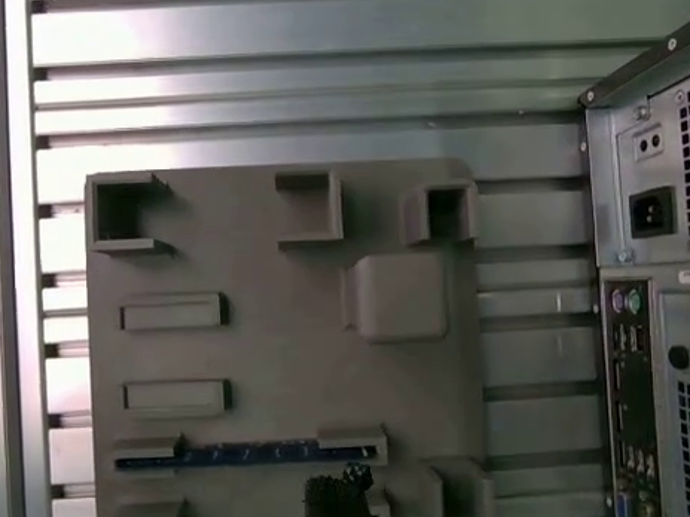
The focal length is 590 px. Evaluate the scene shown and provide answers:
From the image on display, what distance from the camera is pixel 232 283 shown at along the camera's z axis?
0.32m

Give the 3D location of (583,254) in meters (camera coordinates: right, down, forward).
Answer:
(0.138, -0.002, 0.353)

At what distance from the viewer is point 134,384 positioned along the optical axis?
1.013 ft

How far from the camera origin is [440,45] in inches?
13.79

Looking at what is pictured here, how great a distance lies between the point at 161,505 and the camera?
1.006ft

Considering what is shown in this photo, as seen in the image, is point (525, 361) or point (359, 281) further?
point (525, 361)

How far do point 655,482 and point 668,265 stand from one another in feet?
0.36

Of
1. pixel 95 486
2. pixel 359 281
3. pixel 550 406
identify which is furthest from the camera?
pixel 550 406

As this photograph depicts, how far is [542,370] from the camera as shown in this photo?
0.35 meters

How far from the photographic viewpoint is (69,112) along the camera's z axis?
1.077 ft

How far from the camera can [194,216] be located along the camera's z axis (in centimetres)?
32.4

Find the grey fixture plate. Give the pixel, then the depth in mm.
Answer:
[258,355], 323 mm

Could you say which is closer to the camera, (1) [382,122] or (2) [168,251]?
(2) [168,251]

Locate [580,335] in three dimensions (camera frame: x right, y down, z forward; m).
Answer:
(0.135, 0.044, 0.350)

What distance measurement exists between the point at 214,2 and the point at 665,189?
26.2cm

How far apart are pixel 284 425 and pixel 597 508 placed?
0.611 ft

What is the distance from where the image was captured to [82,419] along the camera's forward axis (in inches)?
12.57

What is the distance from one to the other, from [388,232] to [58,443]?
0.22 m
